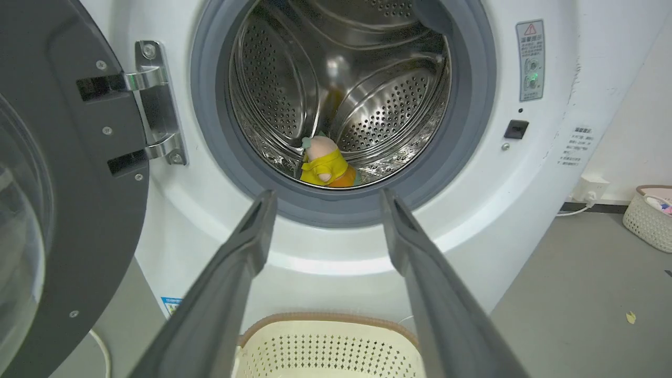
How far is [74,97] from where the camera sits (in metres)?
0.203

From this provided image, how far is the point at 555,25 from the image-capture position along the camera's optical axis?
234mm

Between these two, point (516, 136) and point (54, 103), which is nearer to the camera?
point (54, 103)

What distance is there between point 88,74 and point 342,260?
36.8 cm

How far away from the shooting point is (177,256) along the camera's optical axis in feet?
1.283

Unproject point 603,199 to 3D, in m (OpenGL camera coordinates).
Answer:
(1.078, -0.066, -0.956)

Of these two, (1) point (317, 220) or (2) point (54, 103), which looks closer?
(2) point (54, 103)

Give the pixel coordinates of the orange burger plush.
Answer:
(346, 180)

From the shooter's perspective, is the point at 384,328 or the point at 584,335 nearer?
the point at 384,328

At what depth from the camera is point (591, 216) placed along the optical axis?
950 millimetres

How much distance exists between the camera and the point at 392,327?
1.376 ft

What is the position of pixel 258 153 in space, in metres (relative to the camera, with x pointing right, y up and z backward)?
(-0.113, 0.045, -0.395)

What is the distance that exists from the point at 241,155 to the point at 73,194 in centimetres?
17.1

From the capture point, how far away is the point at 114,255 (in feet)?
0.893

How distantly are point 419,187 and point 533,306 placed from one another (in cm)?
58.2

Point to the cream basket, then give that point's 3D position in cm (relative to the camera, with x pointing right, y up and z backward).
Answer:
(325, 344), at (-1.1, -29.1, -45.5)

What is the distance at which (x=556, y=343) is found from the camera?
0.548 meters

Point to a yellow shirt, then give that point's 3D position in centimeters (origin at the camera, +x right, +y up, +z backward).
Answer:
[322,162], at (-2.0, 3.9, -50.3)

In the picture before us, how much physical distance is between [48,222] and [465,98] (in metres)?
0.424

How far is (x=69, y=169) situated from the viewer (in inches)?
8.42
